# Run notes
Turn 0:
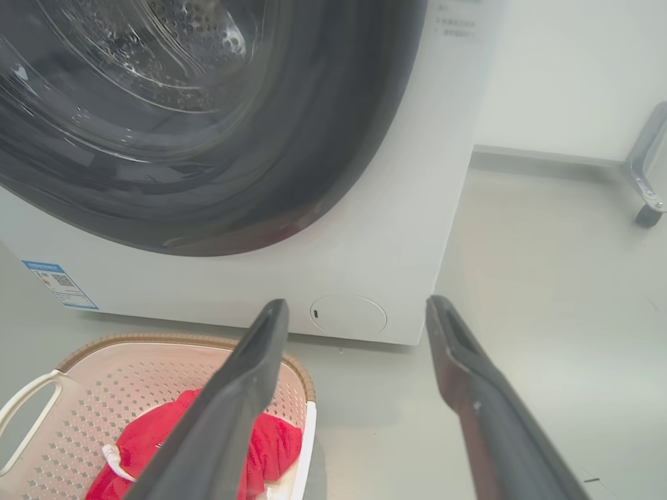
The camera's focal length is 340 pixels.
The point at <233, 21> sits 29.6 cm from the camera.
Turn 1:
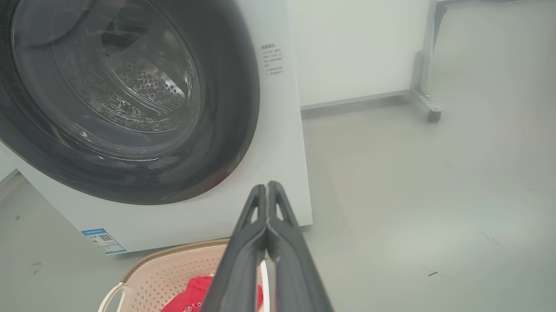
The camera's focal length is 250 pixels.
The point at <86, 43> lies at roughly 36.9 cm from the camera.
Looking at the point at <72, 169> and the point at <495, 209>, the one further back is the point at <495, 209>.
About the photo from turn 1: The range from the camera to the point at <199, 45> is 32.1 cm.
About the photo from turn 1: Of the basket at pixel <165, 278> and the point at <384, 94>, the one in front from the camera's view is the basket at pixel <165, 278>.
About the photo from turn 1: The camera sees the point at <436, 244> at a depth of 53.6 cm.
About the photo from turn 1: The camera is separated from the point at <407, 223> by 59.0 cm.
